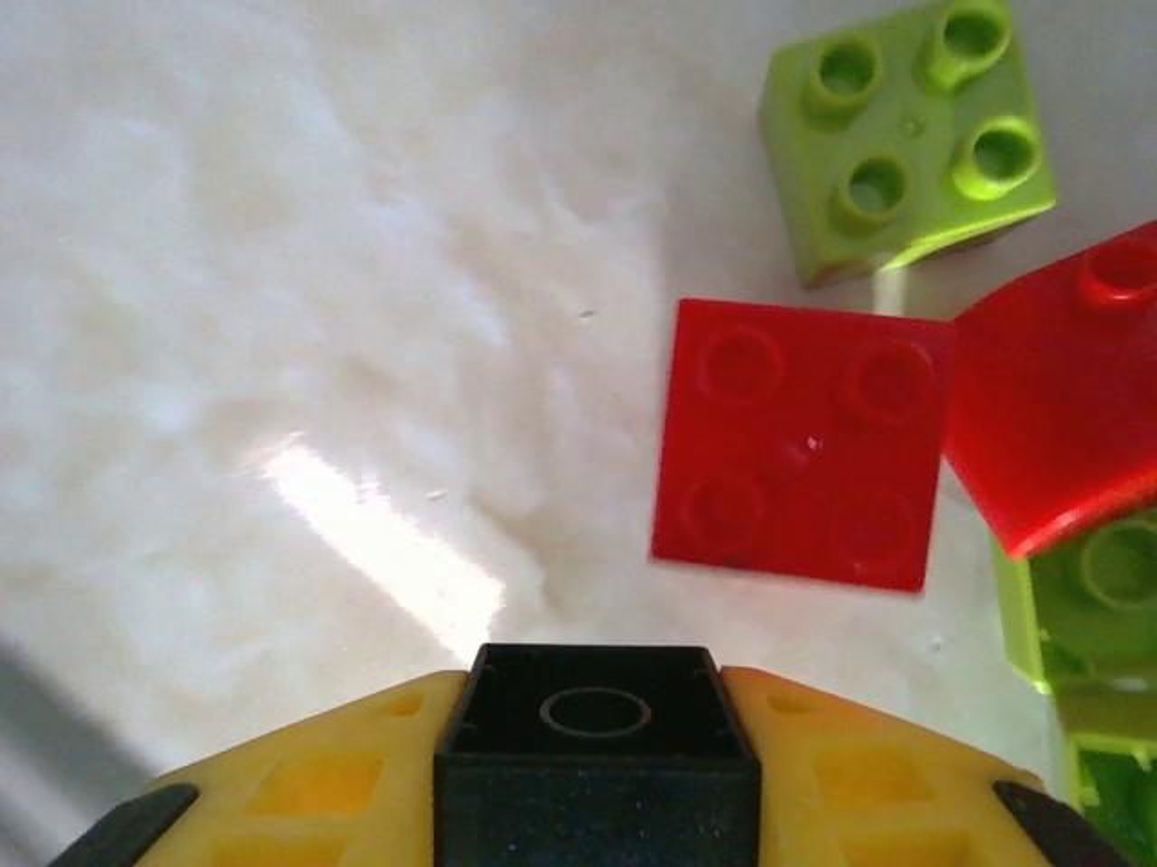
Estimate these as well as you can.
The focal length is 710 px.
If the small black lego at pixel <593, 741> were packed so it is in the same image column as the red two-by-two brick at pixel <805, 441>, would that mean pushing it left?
no

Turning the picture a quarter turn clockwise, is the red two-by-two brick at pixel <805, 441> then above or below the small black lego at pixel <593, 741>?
below

